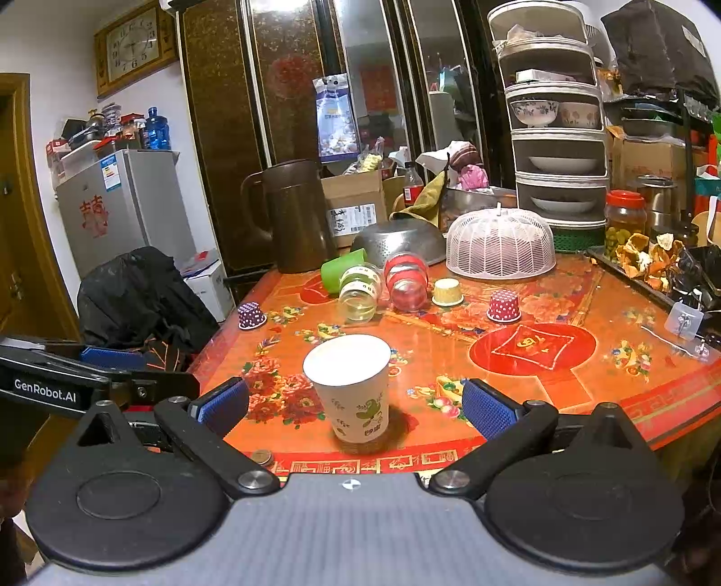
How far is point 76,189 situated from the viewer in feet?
3.744

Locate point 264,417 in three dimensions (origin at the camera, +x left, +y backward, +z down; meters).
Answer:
(0.099, -0.339, 0.127)

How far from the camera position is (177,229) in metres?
1.671

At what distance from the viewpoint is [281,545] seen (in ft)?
0.131

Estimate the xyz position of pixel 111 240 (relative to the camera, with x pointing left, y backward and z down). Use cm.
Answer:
(115.6, -126.9, -28.5)

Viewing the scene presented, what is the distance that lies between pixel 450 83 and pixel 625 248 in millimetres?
1093

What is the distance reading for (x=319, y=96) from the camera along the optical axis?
3.789 ft

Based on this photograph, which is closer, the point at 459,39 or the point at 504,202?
the point at 504,202

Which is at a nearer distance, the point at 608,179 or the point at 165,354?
the point at 608,179

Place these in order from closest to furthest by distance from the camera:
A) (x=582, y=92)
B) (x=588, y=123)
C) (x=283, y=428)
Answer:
1. (x=283, y=428)
2. (x=582, y=92)
3. (x=588, y=123)

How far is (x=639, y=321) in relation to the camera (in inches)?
13.61

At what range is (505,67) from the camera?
0.570 metres

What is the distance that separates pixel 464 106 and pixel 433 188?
0.679 metres

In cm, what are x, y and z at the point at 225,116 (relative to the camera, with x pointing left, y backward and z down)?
(54.5, -118.3, -77.0)

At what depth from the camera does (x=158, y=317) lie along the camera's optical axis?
3.590 feet

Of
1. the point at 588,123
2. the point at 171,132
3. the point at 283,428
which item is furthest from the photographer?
the point at 171,132

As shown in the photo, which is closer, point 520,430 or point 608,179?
point 520,430

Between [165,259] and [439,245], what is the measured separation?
102.9 cm

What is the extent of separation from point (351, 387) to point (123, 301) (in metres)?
1.165

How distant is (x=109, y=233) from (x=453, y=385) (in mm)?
1613

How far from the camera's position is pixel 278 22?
101.9cm

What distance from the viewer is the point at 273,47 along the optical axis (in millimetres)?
1069

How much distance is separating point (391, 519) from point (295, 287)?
66.9 centimetres
